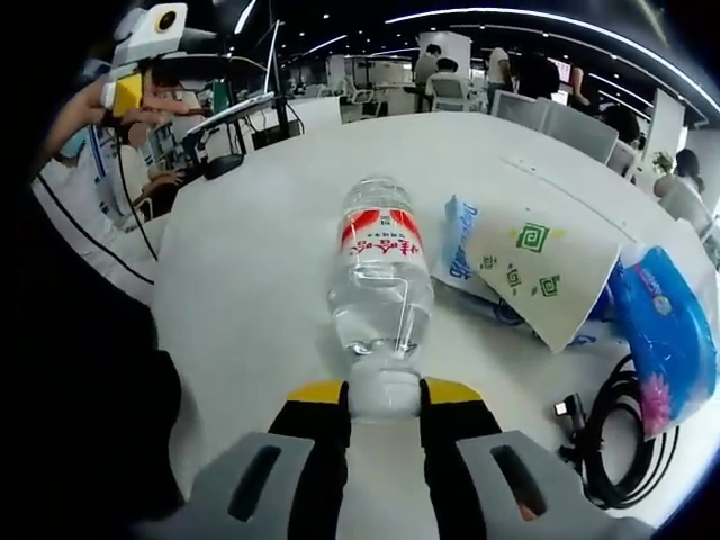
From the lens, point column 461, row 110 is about 2.254 m away.
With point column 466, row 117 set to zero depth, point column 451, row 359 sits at -0.588 m.
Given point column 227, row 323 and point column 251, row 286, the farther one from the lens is point column 251, row 286.
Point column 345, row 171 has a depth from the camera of 0.331 m.
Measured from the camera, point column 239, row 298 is 0.172 m away.
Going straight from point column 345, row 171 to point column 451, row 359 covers 0.301 m.
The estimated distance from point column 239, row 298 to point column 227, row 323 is 0.025 m.
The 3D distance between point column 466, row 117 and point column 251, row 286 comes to 0.929 m.
